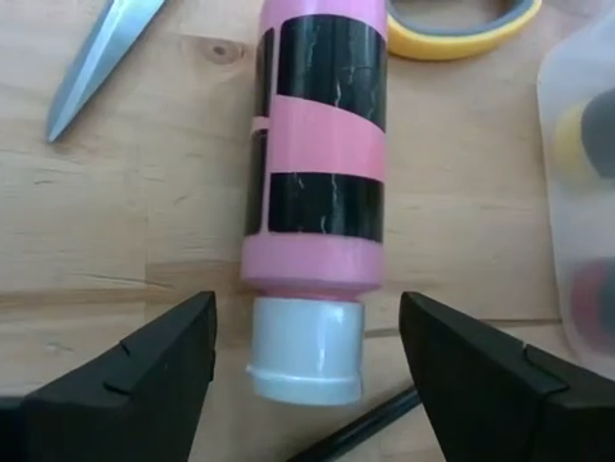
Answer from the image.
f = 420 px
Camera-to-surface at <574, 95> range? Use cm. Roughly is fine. I'd estimate 15 cm.
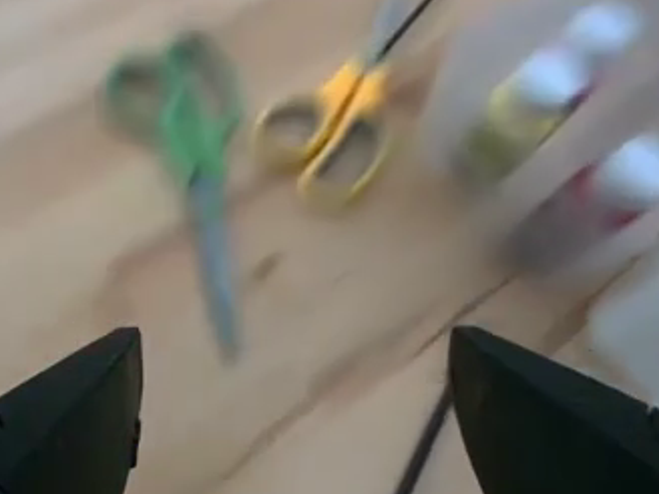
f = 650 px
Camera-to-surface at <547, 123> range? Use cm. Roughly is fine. I'd estimate 32 cm.
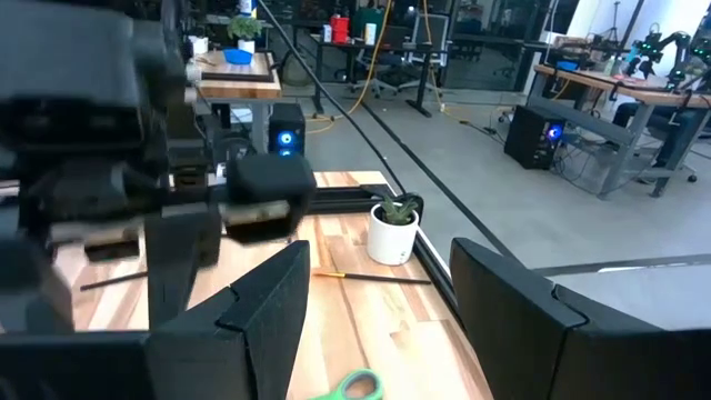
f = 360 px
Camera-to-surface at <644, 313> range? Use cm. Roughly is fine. I'd estimate 176 cm.
